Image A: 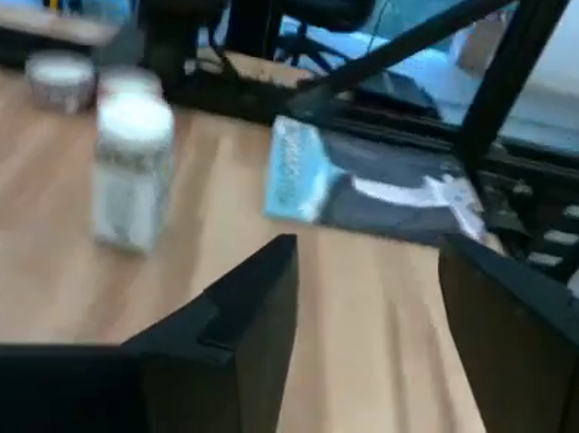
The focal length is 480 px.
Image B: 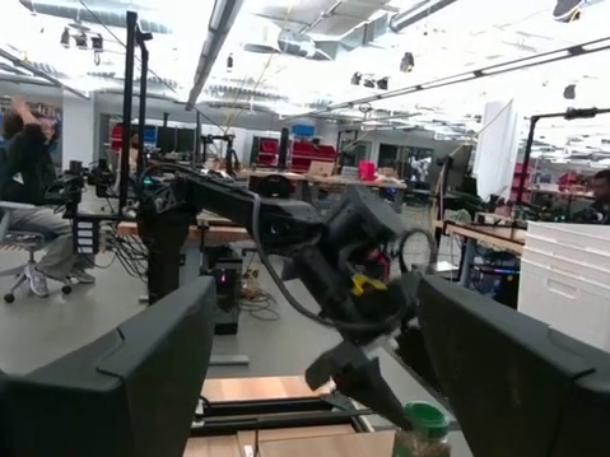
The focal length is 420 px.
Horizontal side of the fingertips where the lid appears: right
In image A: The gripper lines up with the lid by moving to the left.
